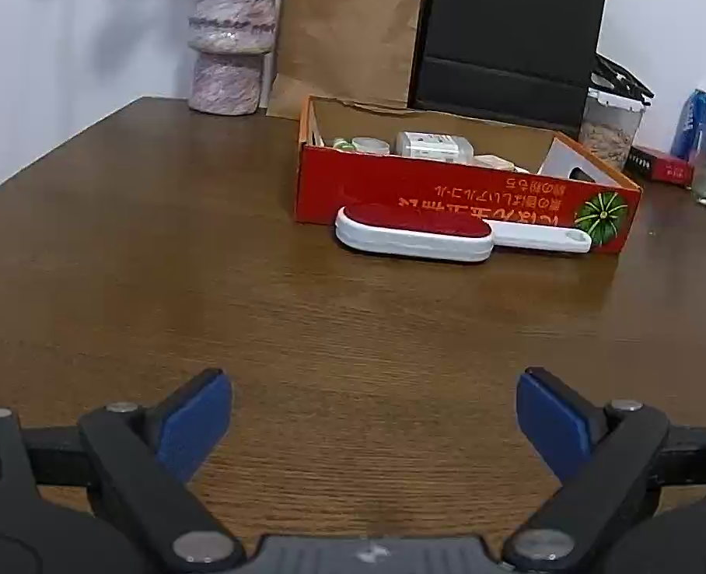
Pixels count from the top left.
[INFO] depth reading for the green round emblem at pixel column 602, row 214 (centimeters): 51.6
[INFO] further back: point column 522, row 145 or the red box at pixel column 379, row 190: point column 522, row 145
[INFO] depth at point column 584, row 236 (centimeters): 51.3
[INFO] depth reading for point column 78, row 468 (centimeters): 9.1
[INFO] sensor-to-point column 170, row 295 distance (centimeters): 37.4
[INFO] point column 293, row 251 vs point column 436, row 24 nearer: point column 293, row 251
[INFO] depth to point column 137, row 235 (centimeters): 44.3
